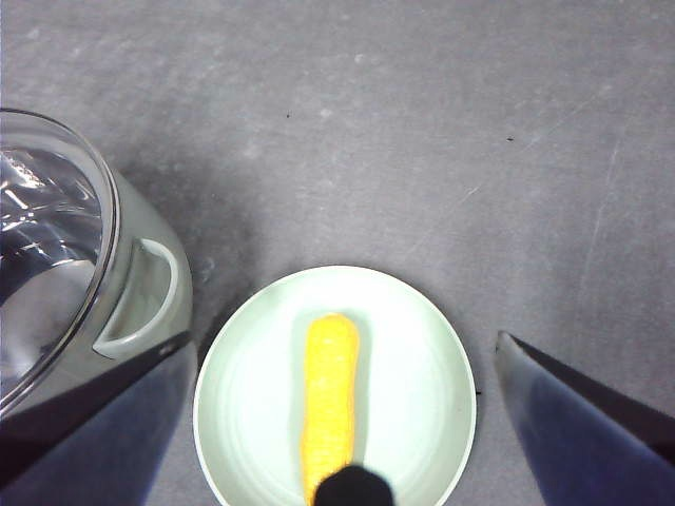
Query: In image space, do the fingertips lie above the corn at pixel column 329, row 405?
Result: yes
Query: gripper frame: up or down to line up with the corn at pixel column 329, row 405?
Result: down
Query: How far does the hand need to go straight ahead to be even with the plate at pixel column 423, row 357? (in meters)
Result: 0.194
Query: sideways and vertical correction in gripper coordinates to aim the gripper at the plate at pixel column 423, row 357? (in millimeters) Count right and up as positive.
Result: (+60, -135)
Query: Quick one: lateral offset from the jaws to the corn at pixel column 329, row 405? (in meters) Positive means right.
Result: -0.011
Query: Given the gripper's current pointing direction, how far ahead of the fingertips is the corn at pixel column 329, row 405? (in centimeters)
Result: 14.9
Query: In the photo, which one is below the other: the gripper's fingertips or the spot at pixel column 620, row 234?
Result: the gripper's fingertips
